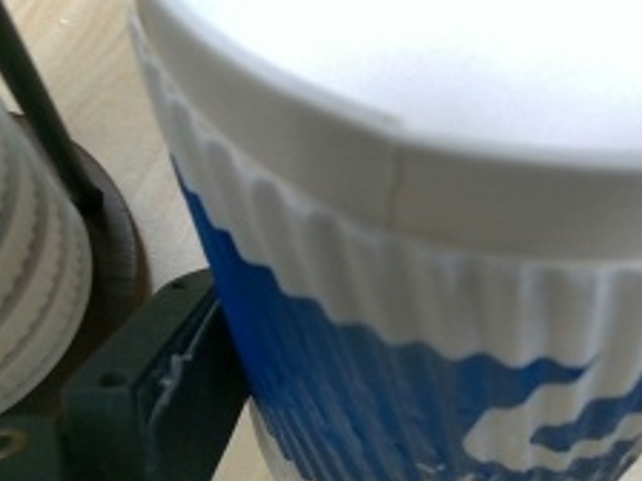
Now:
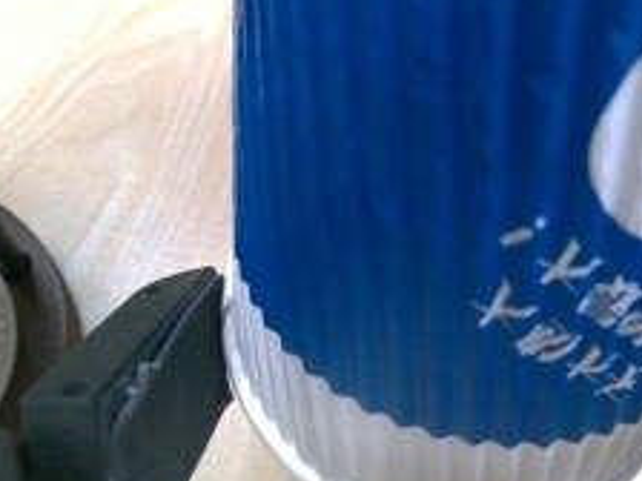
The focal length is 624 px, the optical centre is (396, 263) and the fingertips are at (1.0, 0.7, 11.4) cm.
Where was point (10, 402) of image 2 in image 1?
[83, 335]
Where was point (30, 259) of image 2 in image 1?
[101, 193]
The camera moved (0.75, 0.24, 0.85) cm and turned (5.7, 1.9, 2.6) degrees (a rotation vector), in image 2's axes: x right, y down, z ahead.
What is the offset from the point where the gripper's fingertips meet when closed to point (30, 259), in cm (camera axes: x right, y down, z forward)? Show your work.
In image 1: (101, 193)
Lens distortion: small
With the camera's turn undone = (101, 193) rotated by (-5.7, -1.9, -2.6) degrees = (75, 269)
Shift in x = 75 - 30 = 45 px
Pixels from centre = 75 - 396 = -321 px
Depth = (focal length × move right - pixels from centre × move ahead) / shift = (624 × 0.75 - (-321) × 0.85) / 45 = (468 - (-272.85)) / 45 = 740.85 / 45 = 16.5 cm
Right of the camera = (x - centre x) × depth / focal length = (30 - 396) × 16.5 / 624 = -9.7 cm
Down from the camera = (y - centre y) × depth / focal length = (259 - 263) × 16.5 / 624 = -0.1 cm
Offset = (right, down, depth) - fingertips = (-9.7, -0.1, 16.5) - (1.0, 0.7, 11.4) = (-10.7, -0.8, 5.1) cm
Between the fingers? no
